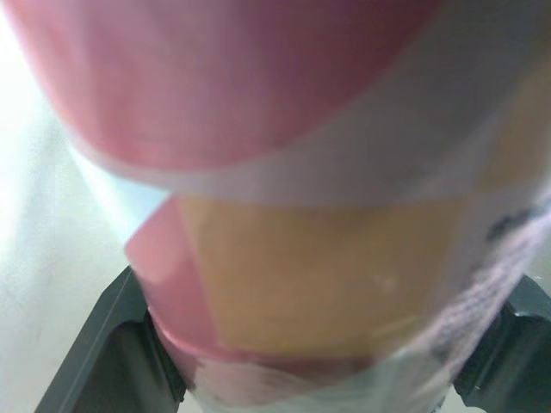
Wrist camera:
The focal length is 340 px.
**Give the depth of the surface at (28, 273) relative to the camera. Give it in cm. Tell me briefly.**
The surface at (28, 273) is at a depth of 12.7 centimeters.

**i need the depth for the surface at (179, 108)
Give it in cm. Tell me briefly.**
From where the picture was taken, the surface at (179, 108) is about 4.3 centimeters away.

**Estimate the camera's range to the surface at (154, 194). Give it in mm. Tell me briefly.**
The camera sees the surface at (154, 194) at a depth of 51 millimeters.

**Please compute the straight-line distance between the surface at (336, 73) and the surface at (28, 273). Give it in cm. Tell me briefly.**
The surface at (336, 73) and the surface at (28, 273) are 14.0 centimeters apart.

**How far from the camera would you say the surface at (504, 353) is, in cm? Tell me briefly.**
Along the camera's viewing axis, the surface at (504, 353) is 6.1 centimeters out.

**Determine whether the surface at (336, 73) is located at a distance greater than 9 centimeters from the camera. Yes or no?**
no

